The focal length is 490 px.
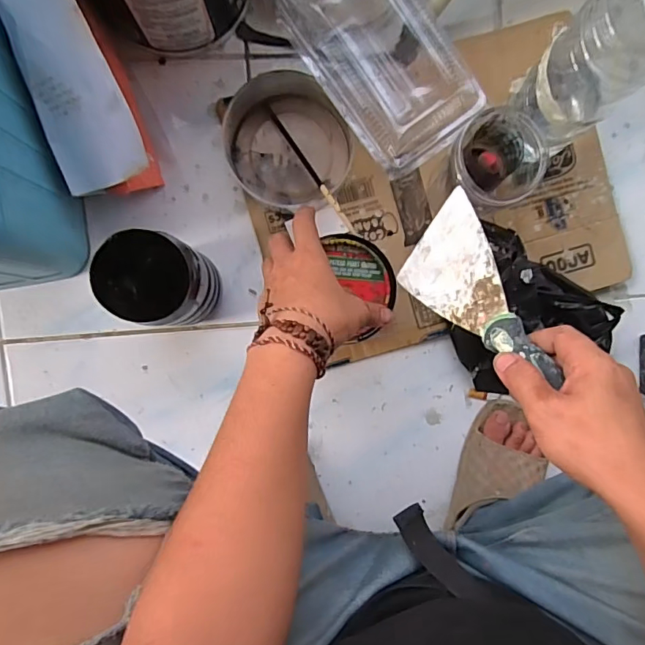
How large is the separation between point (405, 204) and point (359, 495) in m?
0.357

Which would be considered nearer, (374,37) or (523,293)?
(523,293)

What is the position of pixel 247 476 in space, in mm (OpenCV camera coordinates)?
(-41, 87, 271)

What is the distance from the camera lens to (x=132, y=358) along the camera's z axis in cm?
58.7

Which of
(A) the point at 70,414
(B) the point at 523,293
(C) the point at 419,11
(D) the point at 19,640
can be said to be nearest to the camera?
(D) the point at 19,640

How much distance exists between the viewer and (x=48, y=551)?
9.60 inches

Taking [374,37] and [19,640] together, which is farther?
[374,37]

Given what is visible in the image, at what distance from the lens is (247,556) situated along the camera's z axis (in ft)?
0.831

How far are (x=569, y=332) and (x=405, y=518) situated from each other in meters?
0.175

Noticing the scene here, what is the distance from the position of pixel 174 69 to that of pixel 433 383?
0.472m

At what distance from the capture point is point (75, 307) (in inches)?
23.44

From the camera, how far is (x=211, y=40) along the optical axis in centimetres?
58.6

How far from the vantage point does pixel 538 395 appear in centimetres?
28.6

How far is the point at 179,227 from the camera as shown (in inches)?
23.19

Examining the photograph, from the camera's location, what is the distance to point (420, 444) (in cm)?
59.2

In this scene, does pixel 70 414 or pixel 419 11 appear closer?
pixel 70 414

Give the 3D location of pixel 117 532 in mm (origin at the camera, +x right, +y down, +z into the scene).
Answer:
(-107, 112, 260)

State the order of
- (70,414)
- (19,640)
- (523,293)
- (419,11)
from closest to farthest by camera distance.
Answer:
1. (19,640)
2. (70,414)
3. (523,293)
4. (419,11)

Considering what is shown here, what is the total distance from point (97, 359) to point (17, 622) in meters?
0.383

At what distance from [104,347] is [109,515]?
369 millimetres

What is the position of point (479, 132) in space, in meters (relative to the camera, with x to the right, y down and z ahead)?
(0.161, -0.191, 0.501)

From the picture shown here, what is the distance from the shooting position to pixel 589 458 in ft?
0.847

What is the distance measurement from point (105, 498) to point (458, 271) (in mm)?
282
